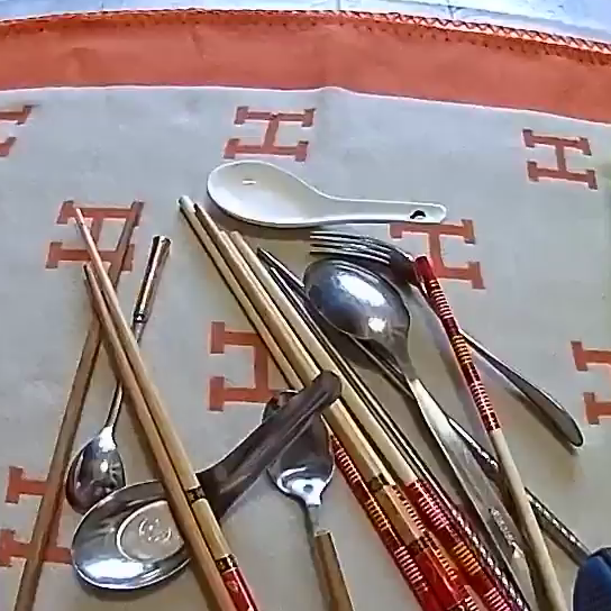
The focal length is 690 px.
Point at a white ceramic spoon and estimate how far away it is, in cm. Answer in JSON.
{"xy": [280, 199], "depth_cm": 34.8}
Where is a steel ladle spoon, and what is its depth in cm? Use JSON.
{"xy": [134, 547], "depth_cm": 26.5}
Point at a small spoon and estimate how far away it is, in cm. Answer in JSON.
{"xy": [308, 485], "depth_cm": 28.0}
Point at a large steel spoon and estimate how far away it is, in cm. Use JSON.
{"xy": [370, 300], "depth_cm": 31.4}
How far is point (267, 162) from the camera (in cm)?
36.9
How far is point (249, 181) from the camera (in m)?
0.351
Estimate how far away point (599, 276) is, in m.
0.338
